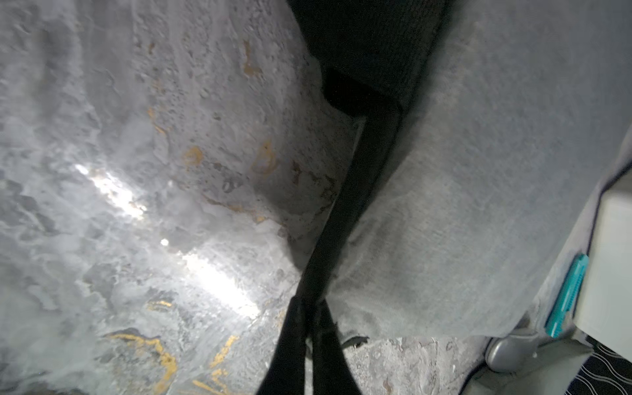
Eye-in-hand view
the spot at pixel (273, 27) vs the spot at pixel (553, 360), which is further away
Answer:
the spot at pixel (553, 360)
the spot at pixel (178, 179) vs the spot at pixel (322, 141), which is further away
Answer:
the spot at pixel (322, 141)
the spot at pixel (174, 166) vs the spot at pixel (234, 257), which is further away
Answer:
the spot at pixel (234, 257)
Compute the depth of the spot at pixel (279, 135) in camera coordinates.
Answer:
11.5 cm
